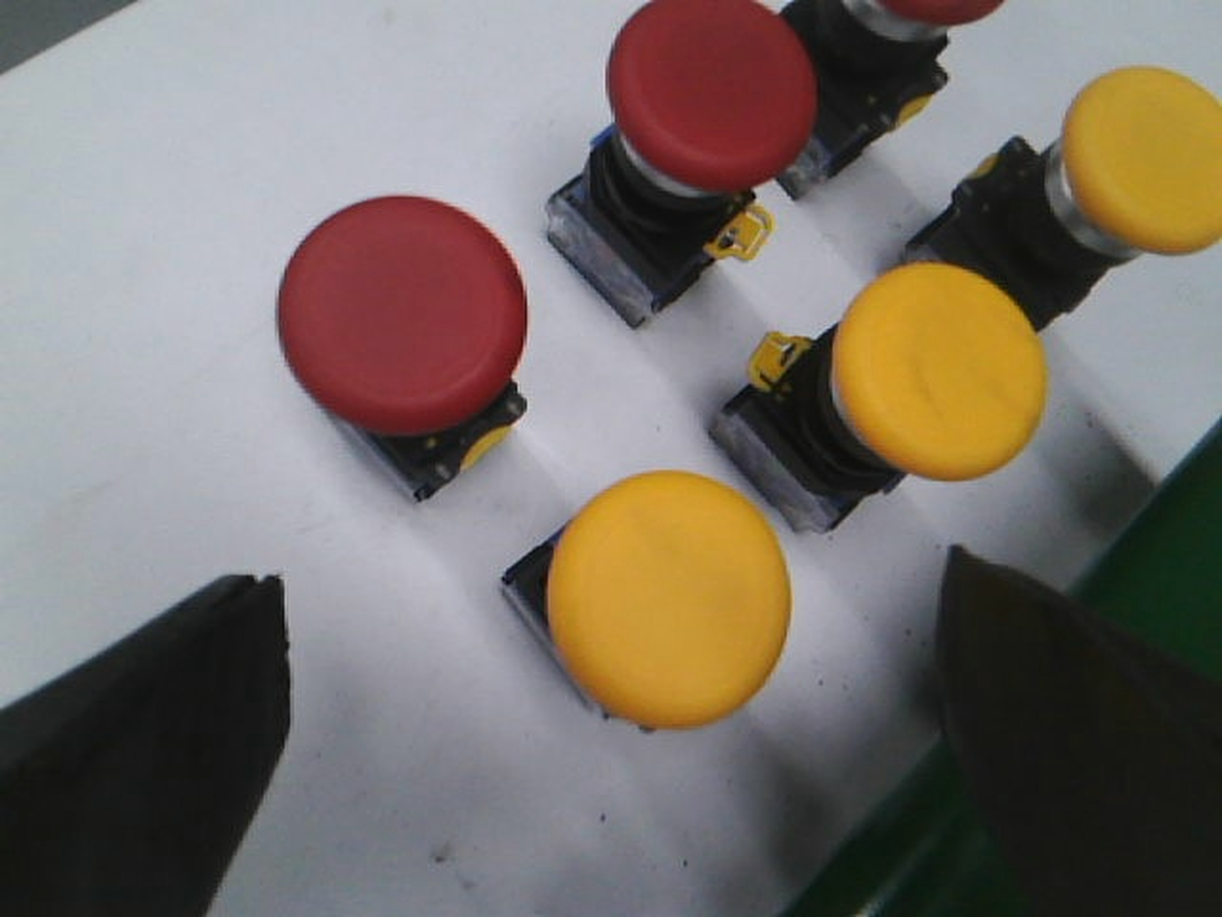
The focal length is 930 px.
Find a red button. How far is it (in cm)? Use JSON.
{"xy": [401, 295], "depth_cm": 14.5}
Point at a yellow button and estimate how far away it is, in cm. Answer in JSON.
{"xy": [669, 581], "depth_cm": 14.2}
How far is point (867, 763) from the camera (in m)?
0.218
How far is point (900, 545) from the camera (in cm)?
23.2
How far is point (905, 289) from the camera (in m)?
0.163
